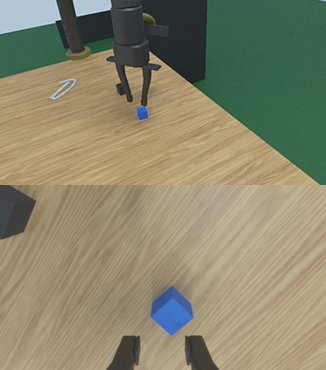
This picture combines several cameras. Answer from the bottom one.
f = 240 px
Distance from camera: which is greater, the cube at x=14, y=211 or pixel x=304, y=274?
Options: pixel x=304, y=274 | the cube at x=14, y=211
pixel x=304, y=274
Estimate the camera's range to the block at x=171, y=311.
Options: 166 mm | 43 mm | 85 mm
166 mm
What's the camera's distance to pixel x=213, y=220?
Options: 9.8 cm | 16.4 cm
16.4 cm
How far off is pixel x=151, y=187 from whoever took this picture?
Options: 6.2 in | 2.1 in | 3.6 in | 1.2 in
6.2 in
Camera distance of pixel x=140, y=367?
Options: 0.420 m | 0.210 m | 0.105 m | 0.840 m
0.210 m
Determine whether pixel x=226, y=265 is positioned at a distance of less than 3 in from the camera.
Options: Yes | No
No
